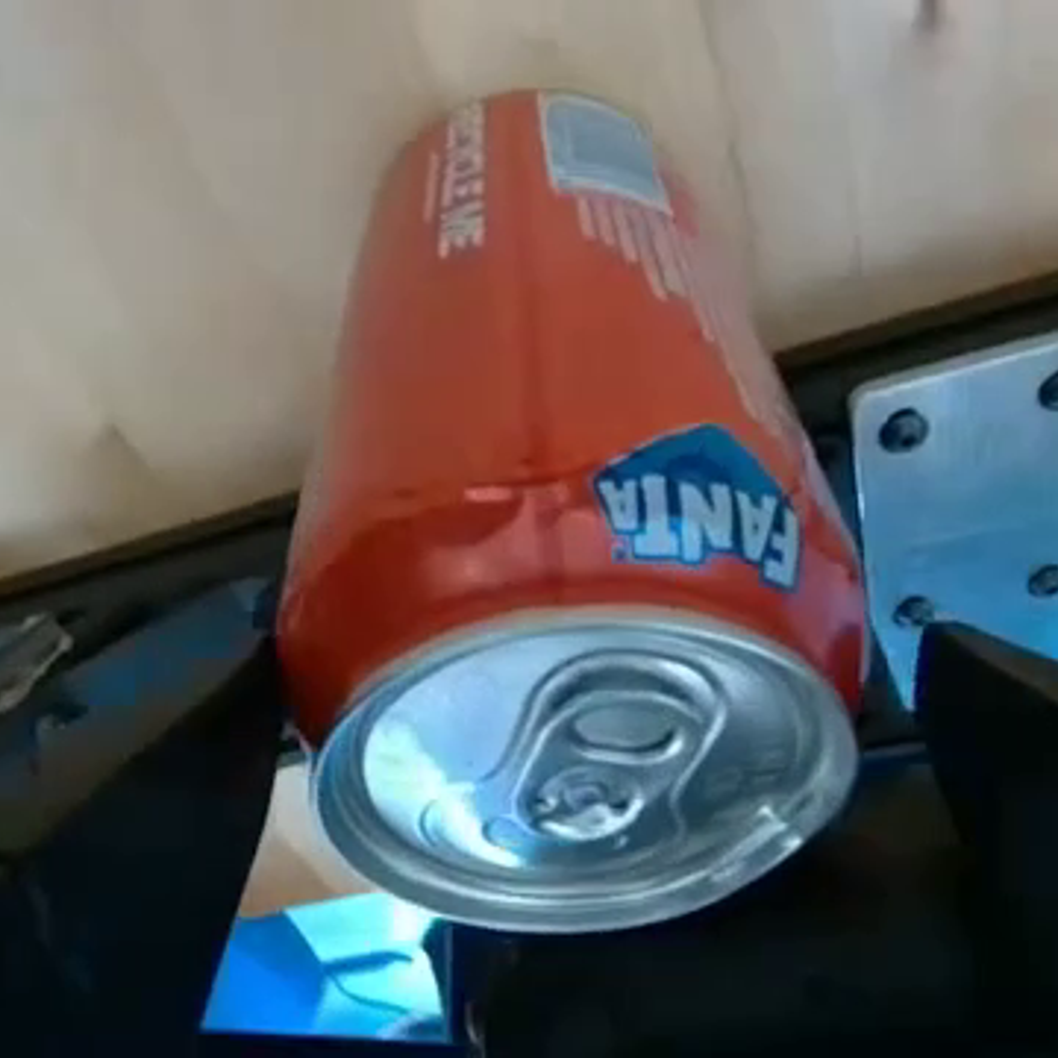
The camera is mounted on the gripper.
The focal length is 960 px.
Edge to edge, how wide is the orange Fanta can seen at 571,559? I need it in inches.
roughly 2.2 in

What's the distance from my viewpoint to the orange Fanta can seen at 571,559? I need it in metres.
roughly 0.083 m

